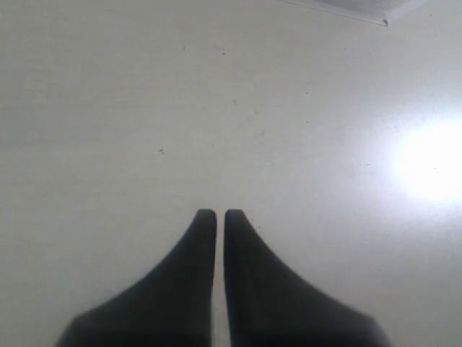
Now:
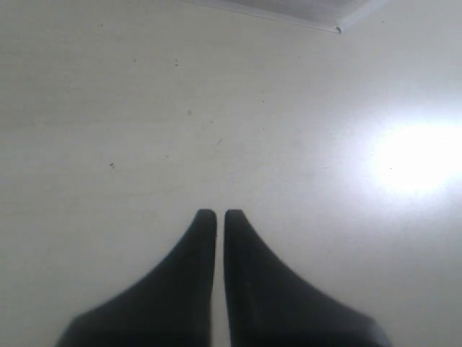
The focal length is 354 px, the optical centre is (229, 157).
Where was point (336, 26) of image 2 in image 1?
[383, 18]
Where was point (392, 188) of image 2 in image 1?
[435, 188]
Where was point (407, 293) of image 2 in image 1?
[445, 297]
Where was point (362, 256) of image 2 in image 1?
[401, 257]
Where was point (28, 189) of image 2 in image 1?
[84, 170]
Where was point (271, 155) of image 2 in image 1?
[312, 149]
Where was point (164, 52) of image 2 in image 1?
[212, 41]
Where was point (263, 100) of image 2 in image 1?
[307, 93]
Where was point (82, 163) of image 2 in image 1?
[133, 148]
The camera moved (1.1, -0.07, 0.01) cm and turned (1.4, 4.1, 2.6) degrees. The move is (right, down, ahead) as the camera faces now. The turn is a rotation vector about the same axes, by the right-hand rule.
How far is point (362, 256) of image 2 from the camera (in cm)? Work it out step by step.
Match in image 1: (401, 257)
Lens distortion: small
Corrected for the turn = (401, 257) rotated by (-1.4, -4.1, -2.6) degrees = (376, 256)
Parallax in x = 376 - 362 = 14 px
Pixels from centre = 376 - 229 = 147 px
Depth = (focal length * move right - pixels from centre * move ahead) / parallax = (354 * 1.1 - 147 * 0.01) / 14 = (389.4 - 1.47) / 14 = 387.93 / 14 = 27.7 cm
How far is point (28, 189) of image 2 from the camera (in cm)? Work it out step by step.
Match in image 1: (84, 170)
Lens distortion: small
Corrected for the turn = (84, 170) rotated by (-1.4, -4.1, -2.6) degrees = (54, 187)
Parallax in x = 54 - 28 = 26 px
Pixels from centre = 54 - 229 = -175 px
Depth = (focal length * move right - pixels from centre * move ahead) / parallax = (354 * 1.1 - (-175) * 0.01) / 26 = (389.4 - (-1.75)) / 26 = 391.15 / 26 = 15.0 cm
